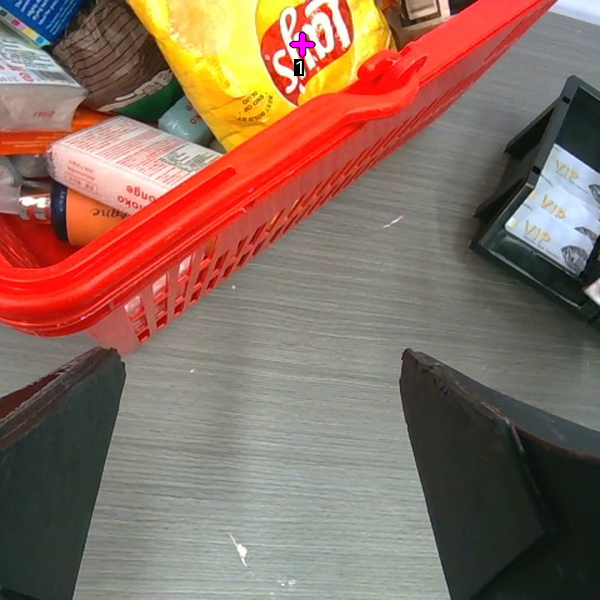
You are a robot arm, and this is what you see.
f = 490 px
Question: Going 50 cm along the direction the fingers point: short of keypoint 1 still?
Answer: No

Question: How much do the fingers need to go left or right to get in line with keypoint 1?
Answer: 2.4 cm to the right

